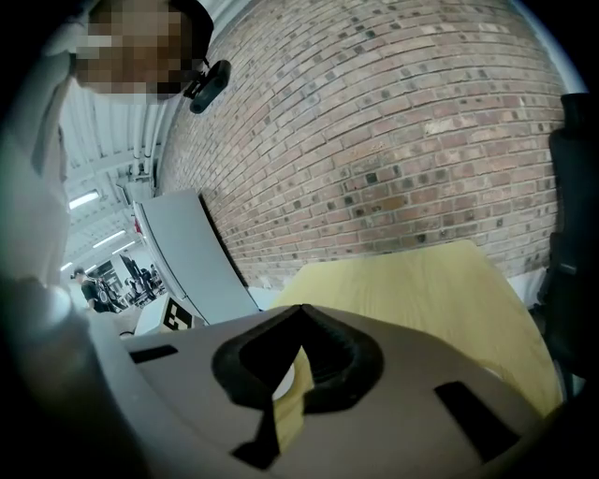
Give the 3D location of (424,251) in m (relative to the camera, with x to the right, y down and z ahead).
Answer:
(0.368, 0.052, 0.348)

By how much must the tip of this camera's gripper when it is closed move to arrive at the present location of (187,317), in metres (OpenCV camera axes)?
(-0.170, 0.075, 0.054)

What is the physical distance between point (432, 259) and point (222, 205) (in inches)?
51.73

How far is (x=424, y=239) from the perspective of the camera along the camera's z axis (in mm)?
495

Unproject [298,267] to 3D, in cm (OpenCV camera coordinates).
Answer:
(-3.3, 22.2, 93.1)

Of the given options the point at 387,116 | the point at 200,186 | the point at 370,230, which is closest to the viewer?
the point at 387,116

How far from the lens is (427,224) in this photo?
1.540 ft

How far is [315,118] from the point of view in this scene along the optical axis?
1.656ft

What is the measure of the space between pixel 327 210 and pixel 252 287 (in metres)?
1.212

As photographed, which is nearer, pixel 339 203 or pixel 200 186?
pixel 339 203

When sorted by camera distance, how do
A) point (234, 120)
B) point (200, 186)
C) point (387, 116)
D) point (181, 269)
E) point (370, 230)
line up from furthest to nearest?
point (200, 186), point (181, 269), point (234, 120), point (370, 230), point (387, 116)

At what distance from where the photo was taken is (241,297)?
52.66 inches

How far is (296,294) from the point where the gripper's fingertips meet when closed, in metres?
0.354

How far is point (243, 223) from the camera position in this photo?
1014 mm

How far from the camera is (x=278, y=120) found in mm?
575

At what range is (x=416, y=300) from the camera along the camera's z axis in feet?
0.744

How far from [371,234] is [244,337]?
2.142 ft

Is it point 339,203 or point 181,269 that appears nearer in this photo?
point 339,203

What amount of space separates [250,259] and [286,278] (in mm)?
386

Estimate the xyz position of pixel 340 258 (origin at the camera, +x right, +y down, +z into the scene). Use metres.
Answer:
(0.203, 0.134, 0.746)

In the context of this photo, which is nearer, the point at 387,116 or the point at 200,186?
the point at 387,116

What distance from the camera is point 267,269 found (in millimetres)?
1121

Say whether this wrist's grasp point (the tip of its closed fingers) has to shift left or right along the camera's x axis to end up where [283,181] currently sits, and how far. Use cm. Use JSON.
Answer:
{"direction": "left", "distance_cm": 9.9}

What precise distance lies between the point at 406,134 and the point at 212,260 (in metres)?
1.575

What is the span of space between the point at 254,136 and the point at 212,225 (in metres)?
1.004

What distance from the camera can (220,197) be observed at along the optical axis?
3.402 ft

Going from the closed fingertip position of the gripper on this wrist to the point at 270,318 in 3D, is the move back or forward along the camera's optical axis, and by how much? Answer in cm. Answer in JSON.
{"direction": "back", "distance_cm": 2.0}
